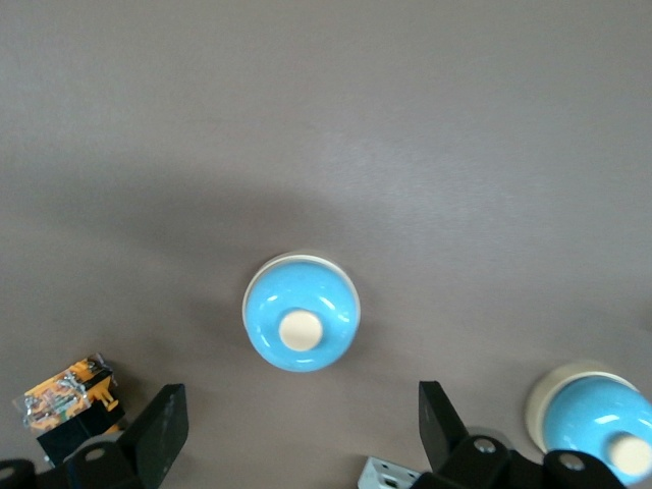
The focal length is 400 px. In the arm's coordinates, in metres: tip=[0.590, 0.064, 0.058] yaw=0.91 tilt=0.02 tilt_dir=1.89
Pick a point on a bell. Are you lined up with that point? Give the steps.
Bell: pixel (302, 311)
Where the gripper would land: (304, 362)
Error right in the picture ≈ 0.000 m
Error up in the picture ≈ 0.026 m
Picture right, in the arm's axes = (cos(yaw), sin(yaw)) = (cos(0.91), sin(0.91)) = (0.614, 0.790)
Picture up, in the arm's axes = (-sin(yaw), cos(yaw)) = (-0.790, 0.614)
Move = error right × picture right + error up × picture up = 0.000 × (0.614, 0.790) + 0.026 × (-0.790, 0.614) = (-0.021, 0.016) m
Target = tip + move = (0.590, 0.064) + (-0.021, 0.016) = (0.569, 0.080) m
Distance to move = √((-0.021)² + 0.016²) = 0.026 m
Lined up (within 0.02 m)? 0.026 ≥ 0.02, so no
